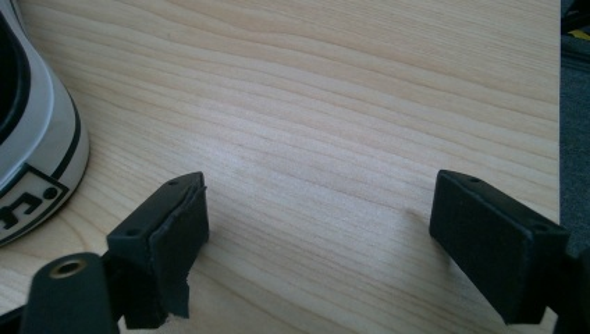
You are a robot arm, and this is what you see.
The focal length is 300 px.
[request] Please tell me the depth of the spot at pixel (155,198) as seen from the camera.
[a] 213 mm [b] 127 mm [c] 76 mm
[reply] [c]
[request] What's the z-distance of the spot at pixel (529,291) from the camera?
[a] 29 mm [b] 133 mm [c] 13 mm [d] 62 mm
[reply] [d]
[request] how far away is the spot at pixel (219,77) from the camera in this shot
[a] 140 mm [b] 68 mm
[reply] [a]
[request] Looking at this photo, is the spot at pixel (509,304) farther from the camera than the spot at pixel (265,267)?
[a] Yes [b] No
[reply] [b]
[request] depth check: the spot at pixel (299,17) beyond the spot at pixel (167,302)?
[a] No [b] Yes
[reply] [b]
